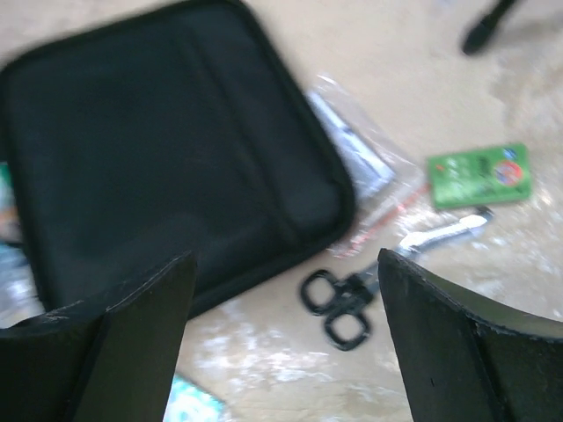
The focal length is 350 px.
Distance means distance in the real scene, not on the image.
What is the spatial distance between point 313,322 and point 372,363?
0.051m

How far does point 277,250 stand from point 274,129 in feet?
0.277

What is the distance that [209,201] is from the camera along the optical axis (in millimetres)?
230

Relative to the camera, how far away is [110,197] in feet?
0.786

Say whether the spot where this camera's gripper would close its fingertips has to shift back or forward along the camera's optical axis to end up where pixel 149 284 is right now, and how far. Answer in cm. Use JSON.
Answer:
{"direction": "back", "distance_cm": 4.7}

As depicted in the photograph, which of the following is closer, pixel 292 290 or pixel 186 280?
pixel 186 280

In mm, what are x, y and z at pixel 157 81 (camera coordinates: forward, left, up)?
(262, 100, 103)

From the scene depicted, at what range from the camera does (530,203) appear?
0.733 ft

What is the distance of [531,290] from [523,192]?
0.205 ft

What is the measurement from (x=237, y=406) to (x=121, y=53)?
301 millimetres

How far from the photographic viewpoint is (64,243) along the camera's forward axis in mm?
234

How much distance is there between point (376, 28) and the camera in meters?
0.274

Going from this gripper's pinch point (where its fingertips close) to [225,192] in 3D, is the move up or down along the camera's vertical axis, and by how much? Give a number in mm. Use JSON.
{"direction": "up", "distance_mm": 34}

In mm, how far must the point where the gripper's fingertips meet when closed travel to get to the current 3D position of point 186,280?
42

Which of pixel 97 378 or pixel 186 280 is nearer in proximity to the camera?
pixel 97 378

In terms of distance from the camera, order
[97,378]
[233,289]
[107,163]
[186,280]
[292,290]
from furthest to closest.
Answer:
[292,290] > [107,163] > [233,289] > [186,280] > [97,378]

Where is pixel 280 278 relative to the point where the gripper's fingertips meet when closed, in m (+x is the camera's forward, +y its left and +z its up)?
(0.132, 0.005, -0.032)

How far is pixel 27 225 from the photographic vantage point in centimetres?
24.1

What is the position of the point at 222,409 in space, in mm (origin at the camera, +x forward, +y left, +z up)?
(286, 55, -161)

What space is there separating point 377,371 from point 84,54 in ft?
1.094

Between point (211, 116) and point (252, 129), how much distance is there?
0.033m

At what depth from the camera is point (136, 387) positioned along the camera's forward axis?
93mm

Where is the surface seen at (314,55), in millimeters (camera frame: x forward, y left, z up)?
(291, -22, 136)

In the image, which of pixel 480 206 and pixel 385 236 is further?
pixel 385 236

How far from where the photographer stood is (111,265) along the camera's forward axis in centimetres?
22.6

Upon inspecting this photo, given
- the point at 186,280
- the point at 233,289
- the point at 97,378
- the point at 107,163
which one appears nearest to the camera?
the point at 97,378

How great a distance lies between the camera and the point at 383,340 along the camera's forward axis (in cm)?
24.7
